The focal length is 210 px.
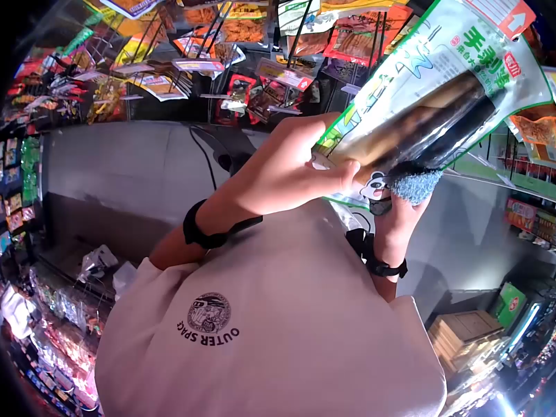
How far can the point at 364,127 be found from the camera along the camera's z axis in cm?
15.6

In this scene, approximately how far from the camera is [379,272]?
11.90 inches

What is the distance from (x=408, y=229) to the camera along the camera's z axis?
0.756 ft

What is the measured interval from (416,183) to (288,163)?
0.395 feet

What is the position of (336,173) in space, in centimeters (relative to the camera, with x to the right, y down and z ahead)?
(4.7, -2.9, 16.8)

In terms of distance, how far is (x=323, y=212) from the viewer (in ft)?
1.090

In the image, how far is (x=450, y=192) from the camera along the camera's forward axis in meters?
1.279

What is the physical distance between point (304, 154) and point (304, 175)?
1.8cm

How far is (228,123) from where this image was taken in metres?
1.148

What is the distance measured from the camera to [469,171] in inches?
25.36

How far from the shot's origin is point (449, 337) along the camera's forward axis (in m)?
1.272

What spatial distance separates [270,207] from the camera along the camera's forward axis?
19.1cm

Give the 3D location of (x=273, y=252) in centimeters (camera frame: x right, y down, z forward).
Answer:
(-0.6, 5.5, 26.6)

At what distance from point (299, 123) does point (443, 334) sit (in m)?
2.429

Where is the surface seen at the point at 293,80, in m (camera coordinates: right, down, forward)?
(0.021, -0.231, 0.334)
